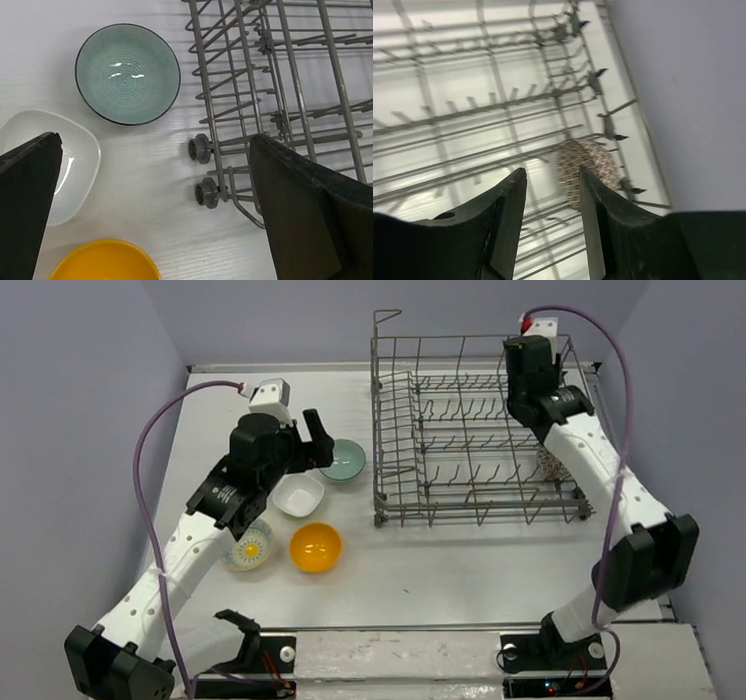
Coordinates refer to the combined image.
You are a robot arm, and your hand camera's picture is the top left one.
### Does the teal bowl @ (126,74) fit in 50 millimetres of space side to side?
nope

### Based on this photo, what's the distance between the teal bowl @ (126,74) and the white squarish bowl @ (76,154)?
105 millimetres

